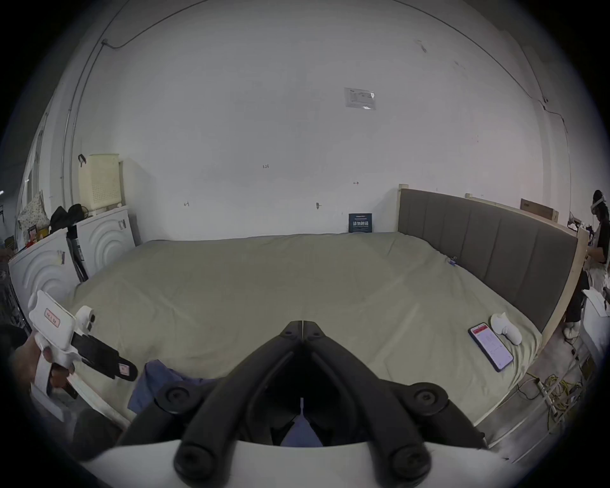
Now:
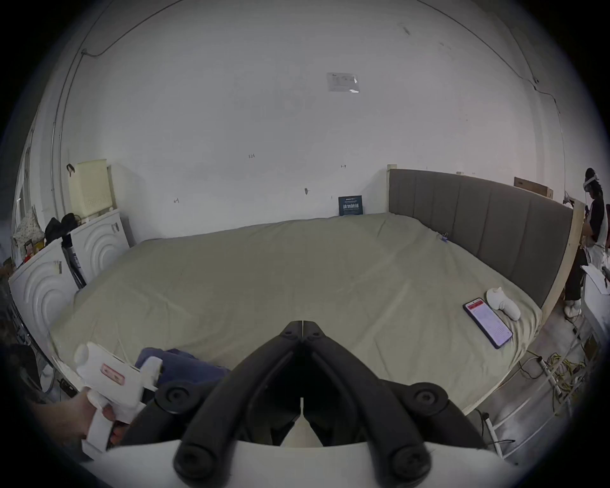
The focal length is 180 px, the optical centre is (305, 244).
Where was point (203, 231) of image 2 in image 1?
[211, 236]
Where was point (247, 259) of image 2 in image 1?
[256, 270]
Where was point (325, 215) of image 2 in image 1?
[335, 231]
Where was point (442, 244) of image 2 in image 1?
[450, 268]
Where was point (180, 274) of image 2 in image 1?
[186, 279]
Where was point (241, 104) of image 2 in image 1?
[259, 113]
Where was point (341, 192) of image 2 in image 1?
[351, 208]
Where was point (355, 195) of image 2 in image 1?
[366, 213]
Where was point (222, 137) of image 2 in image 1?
[238, 144]
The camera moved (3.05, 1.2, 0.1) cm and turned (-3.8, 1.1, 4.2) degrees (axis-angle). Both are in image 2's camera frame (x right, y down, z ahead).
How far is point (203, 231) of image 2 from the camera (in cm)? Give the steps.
Match in image 1: (211, 236)
Lens distortion: too large to triangulate
Depth by eye: about 121.2 cm
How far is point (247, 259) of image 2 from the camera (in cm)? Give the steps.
Match in image 1: (256, 270)
Lens distortion: small
With the camera's turn undone = (256, 270) rotated by (3.8, -1.1, -4.2) degrees = (254, 262)
Parallax in x = 254 - 247 = 7 px, too small to triangulate
Depth by eye: about 69.2 cm
